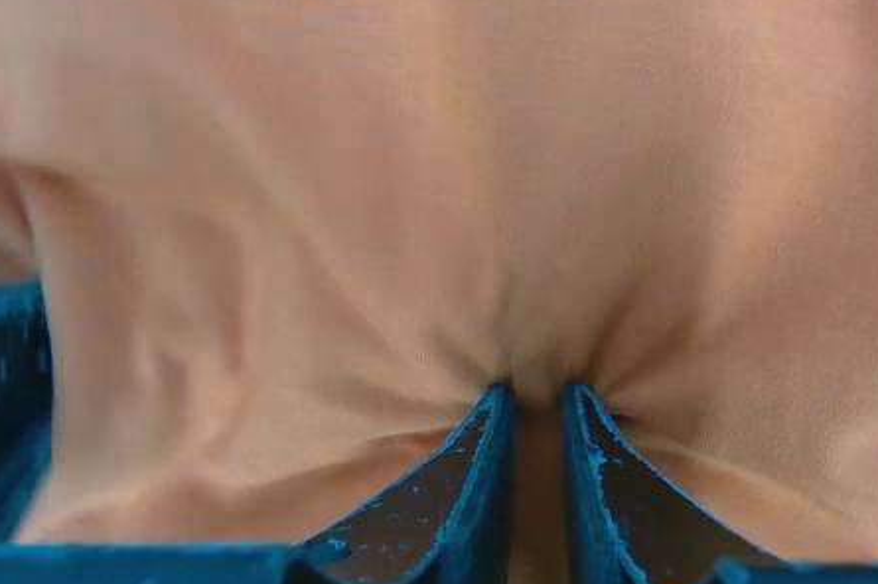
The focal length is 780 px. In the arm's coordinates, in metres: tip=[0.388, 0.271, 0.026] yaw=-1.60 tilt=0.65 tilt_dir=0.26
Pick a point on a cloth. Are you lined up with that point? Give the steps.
Cloth: pixel (774, 131)
Where the gripper would land if lowered vertically: (536, 401)
Offset right in the image ~ 0.039 m
Offset up in the image ~ 0.052 m
Image right, in the arm's axes = (cos(yaw), sin(yaw)) = (cos(-1.60), sin(-1.60)) = (-0.029, -1.000)
Image up, in the arm's axes = (-sin(yaw), cos(yaw)) = (1.000, -0.029)
Move = offset right * image right + offset up * image up = 0.039 * (-0.029, -1.000) + 0.052 * (1.000, -0.029) = (0.051, -0.041) m
Target = tip + move = (0.388, 0.271) + (0.051, -0.041) = (0.439, 0.230) m
Distance to move = sqrt(0.051**2 + (-0.041)**2) = 0.065 m
Lined up (within 0.02 m)? 0.065 >= 0.02, so no
